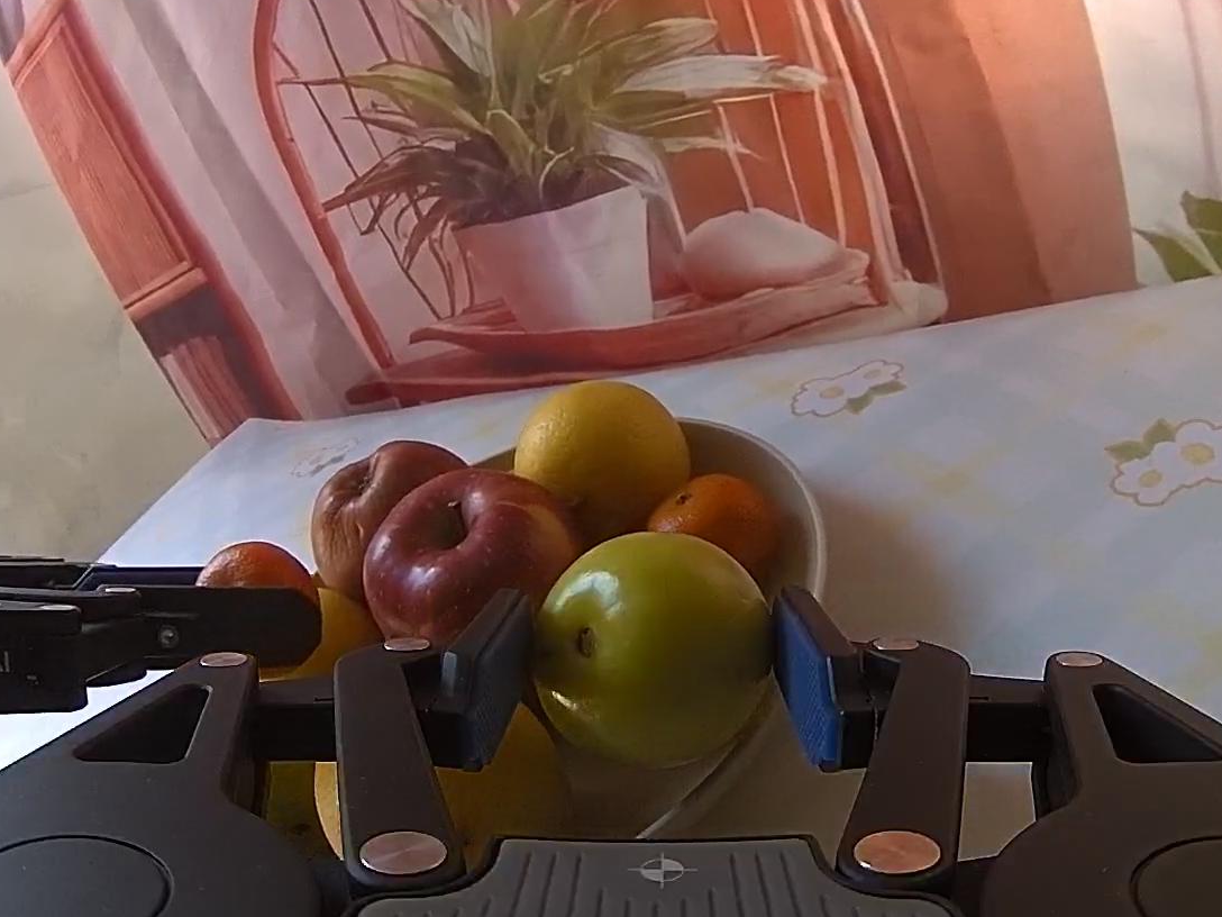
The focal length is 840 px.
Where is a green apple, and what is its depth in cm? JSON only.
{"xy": [653, 665], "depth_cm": 12.8}
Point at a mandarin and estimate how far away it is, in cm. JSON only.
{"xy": [256, 566], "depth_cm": 18.7}
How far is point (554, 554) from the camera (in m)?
0.203
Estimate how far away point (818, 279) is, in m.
0.449
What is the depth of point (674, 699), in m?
0.128
